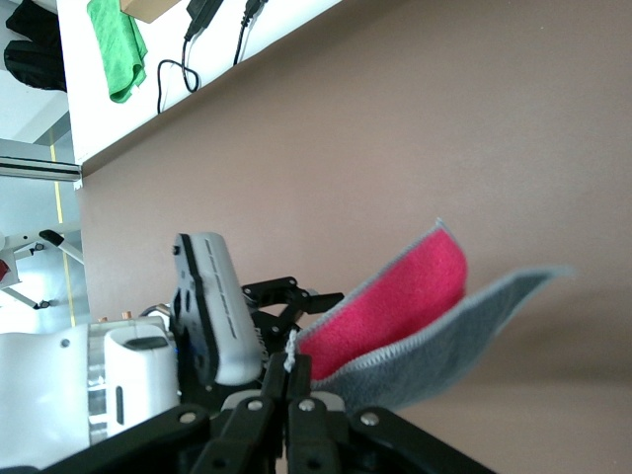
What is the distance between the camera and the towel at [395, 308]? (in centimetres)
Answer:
19.6 cm
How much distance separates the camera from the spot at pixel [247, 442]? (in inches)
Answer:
3.7 in
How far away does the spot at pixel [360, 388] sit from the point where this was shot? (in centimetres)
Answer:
17.5 cm
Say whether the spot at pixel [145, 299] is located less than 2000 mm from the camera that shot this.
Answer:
Yes
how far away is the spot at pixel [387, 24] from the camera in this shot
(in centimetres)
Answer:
54.1 cm
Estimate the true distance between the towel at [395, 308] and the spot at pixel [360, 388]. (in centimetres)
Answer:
4.4 cm
